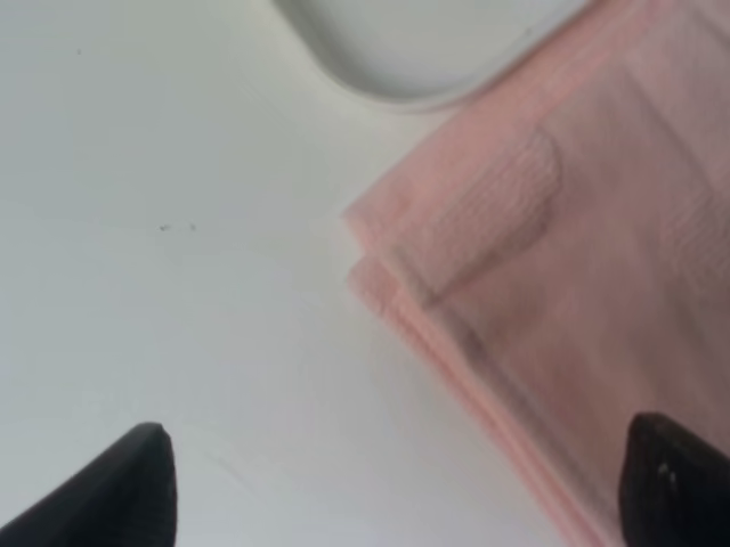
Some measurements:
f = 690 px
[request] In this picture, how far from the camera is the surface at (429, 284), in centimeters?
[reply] 17.8 centimeters
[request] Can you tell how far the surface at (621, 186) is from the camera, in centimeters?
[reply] 17.4 centimeters
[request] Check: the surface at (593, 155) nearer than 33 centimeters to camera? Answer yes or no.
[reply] yes
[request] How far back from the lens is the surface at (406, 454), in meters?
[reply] 0.177 meters
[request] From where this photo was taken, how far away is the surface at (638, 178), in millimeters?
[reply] 173 millimeters
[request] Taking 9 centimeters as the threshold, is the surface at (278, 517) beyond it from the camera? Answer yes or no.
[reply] yes
